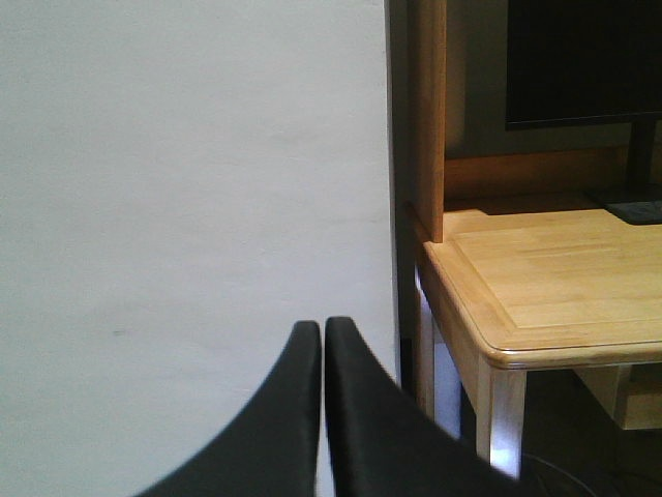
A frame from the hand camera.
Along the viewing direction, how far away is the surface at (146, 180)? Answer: Estimated at 76.5 centimetres.
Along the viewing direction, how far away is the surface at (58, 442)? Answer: Estimated at 93.1 centimetres.
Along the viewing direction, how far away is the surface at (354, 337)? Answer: Estimated at 10.4 centimetres.
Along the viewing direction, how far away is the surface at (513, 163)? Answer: Estimated at 99.5 centimetres.
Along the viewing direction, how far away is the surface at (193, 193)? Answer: Estimated at 77.3 centimetres.
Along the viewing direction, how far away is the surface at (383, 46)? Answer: Estimated at 70.7 centimetres.
